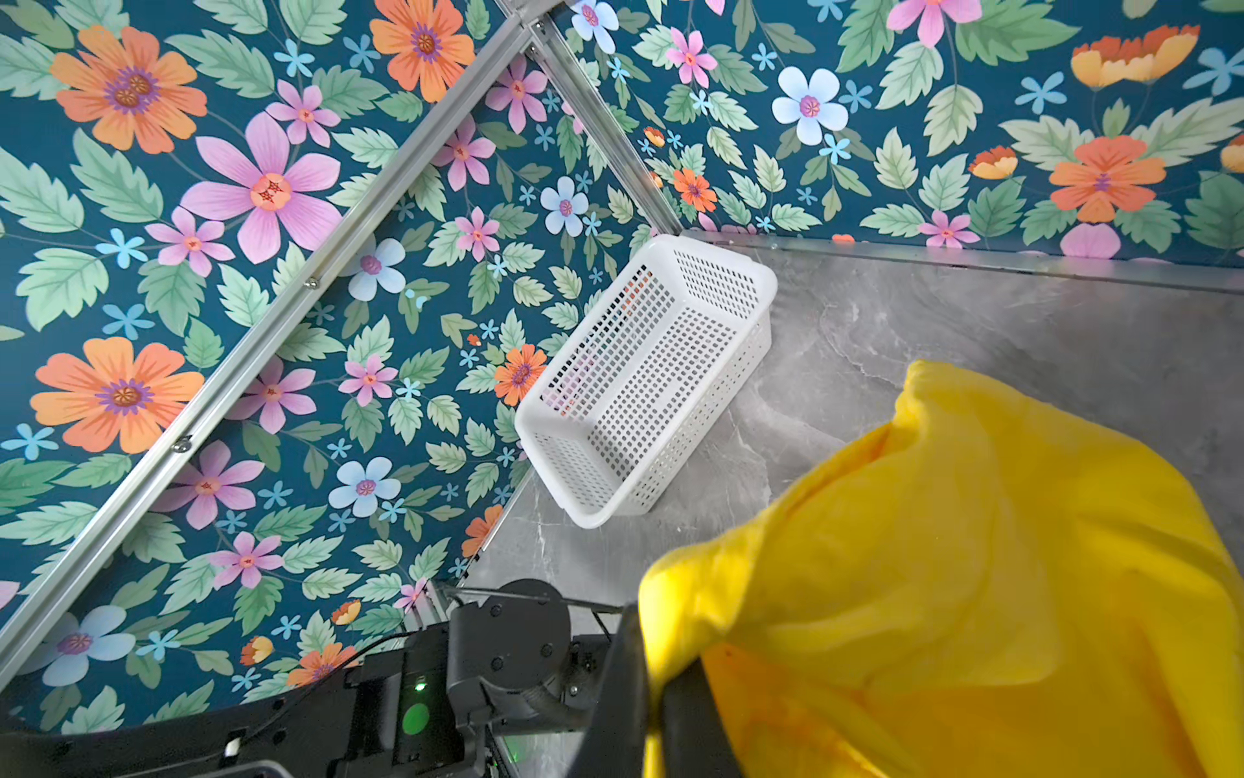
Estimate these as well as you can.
<question>How big is the white perforated basket along its longest side, in meters?</question>
<answer>Approx. 0.356 meters.</answer>
